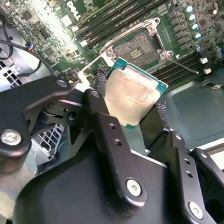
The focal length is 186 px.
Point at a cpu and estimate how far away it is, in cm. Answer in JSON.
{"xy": [136, 100], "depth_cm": 14.6}
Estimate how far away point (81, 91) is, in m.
0.12
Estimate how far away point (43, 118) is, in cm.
10.0
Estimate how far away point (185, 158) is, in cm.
9.6
